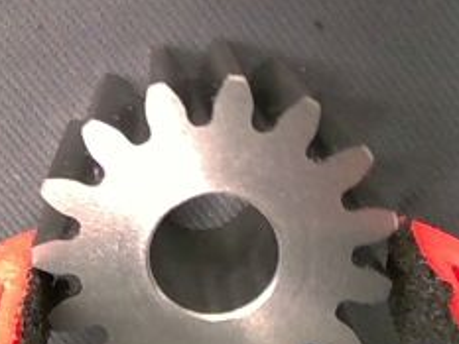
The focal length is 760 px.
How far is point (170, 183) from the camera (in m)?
0.082
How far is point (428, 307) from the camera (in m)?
0.082
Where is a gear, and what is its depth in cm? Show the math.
Pixel: (194, 297)
Edges: (58, 159), (350, 300)
Size in the image = sqrt((350 - 58)**2 + (300 - 159)**2) = 324 px
Physical size ~ 3.7 cm
Depth = focal length * physical size / size in the image = 760 * 3.7 / 324 = 8.7 cm
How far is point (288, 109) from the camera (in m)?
0.082
